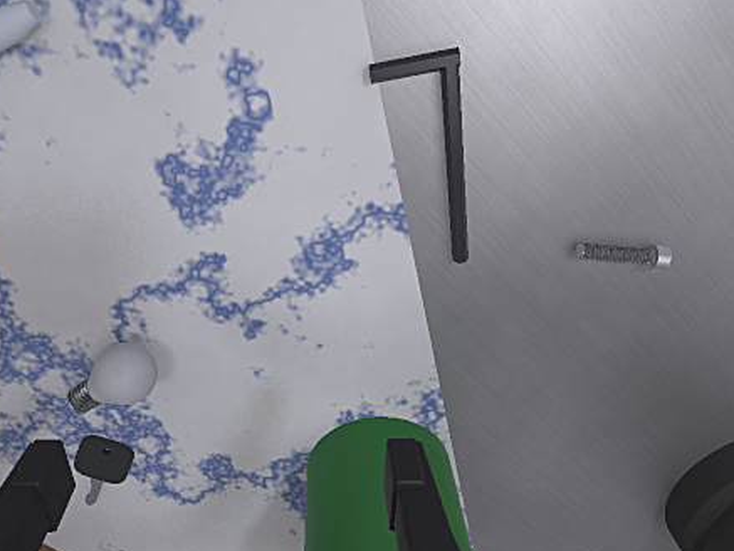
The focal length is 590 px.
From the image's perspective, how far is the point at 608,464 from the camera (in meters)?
0.282

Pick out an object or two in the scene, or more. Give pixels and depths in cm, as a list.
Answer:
- bulb [116, 378]: 21.3 cm
- hex key [450, 128]: 19.8 cm
- bolt [627, 256]: 22.2 cm

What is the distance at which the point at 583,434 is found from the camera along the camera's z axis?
0.892ft

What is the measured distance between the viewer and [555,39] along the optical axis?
193 mm

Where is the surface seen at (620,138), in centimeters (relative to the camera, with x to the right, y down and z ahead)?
(8.3, -4.5, 20.9)

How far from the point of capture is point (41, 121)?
19.1 centimetres

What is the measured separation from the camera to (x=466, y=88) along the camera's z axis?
19.7cm

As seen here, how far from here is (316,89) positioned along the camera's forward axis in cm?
19.4

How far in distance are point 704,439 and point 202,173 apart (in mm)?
245

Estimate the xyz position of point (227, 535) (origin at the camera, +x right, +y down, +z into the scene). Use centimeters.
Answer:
(-7.2, 13.4, 29.2)

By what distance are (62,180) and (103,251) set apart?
29 millimetres

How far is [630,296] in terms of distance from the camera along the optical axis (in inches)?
9.40

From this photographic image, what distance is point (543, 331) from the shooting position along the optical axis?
244 mm
